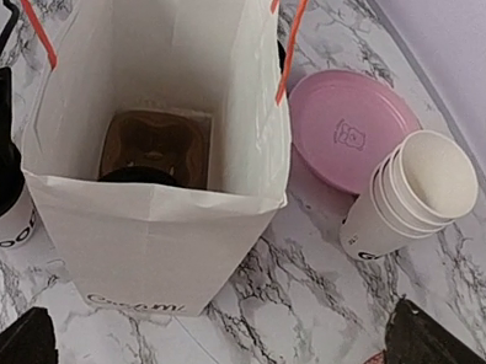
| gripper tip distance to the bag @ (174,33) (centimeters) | 30.1 |
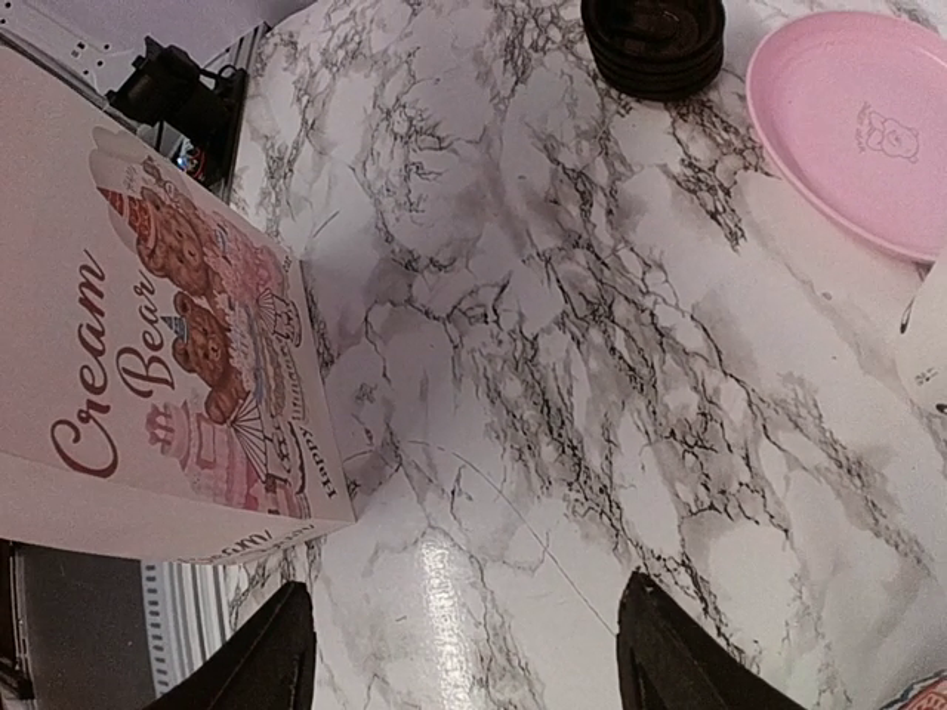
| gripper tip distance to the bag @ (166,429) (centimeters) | 14.9 |
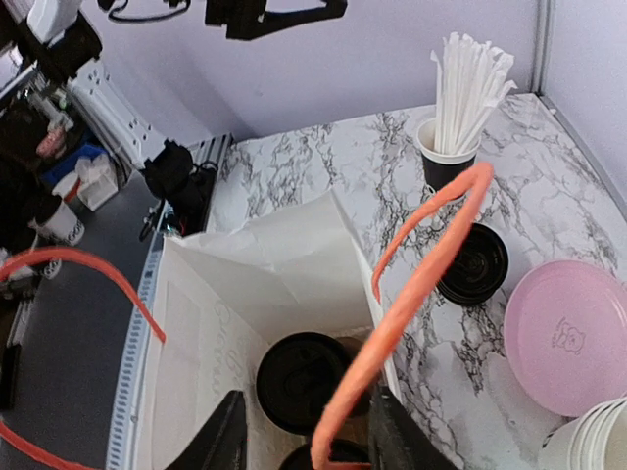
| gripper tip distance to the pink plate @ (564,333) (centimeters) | 38.8 |
